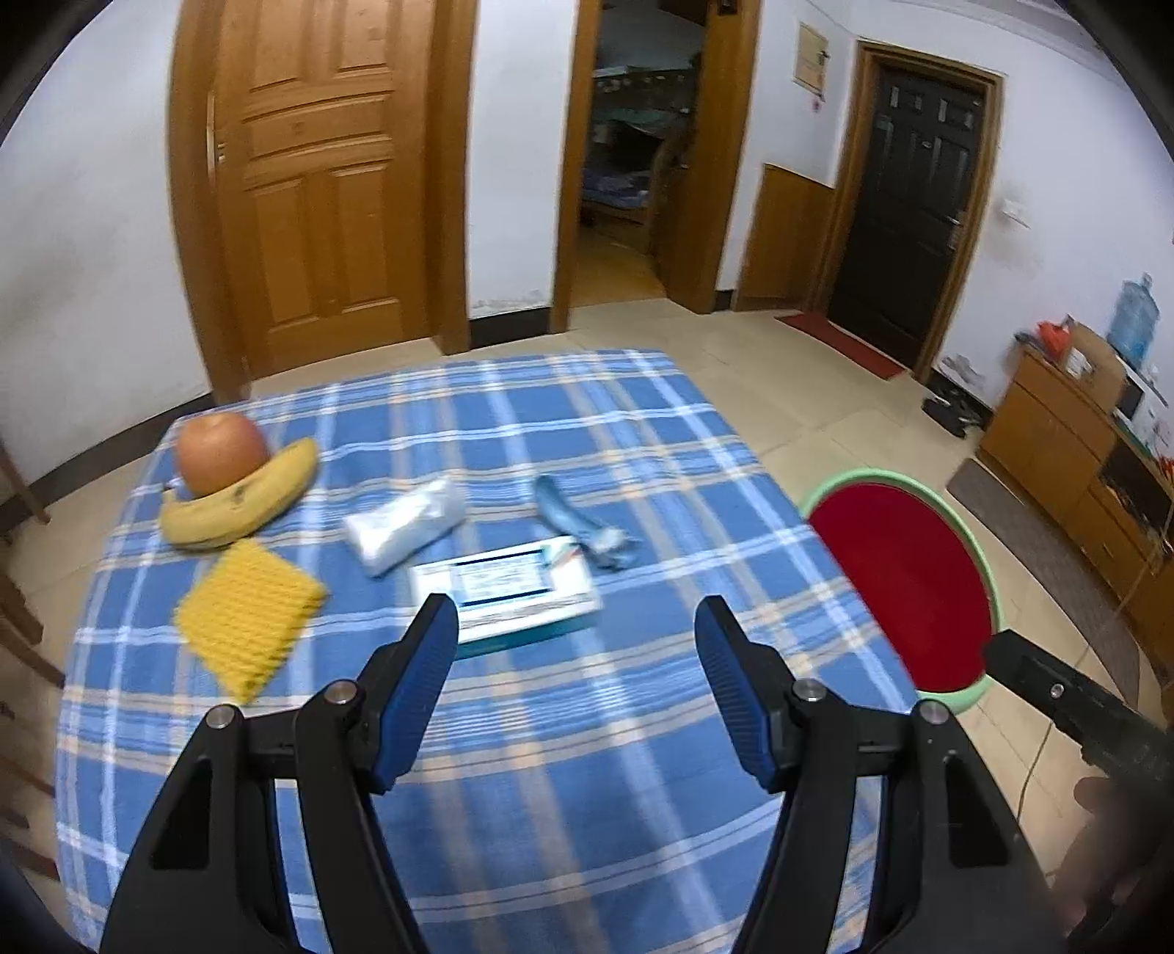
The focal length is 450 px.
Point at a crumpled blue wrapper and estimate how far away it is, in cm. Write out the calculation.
Position in the image: (580, 518)
Opposite edges: (532, 490), (629, 563)
Apparent size = √((629 - 532)² + (563 - 490)²) = 121 px
Actual size ≈ 7.2 cm
Depth = focal length · actual size / apparent size = 450 · 7.2 / 121 = 26.8 cm
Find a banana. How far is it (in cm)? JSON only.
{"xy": [243, 500], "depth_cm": 22.7}
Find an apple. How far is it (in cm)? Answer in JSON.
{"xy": [221, 452], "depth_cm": 23.1}
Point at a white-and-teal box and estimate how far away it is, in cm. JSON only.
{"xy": [514, 591], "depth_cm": 21.8}
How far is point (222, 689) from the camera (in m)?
0.165
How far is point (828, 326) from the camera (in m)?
2.417
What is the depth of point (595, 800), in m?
0.160
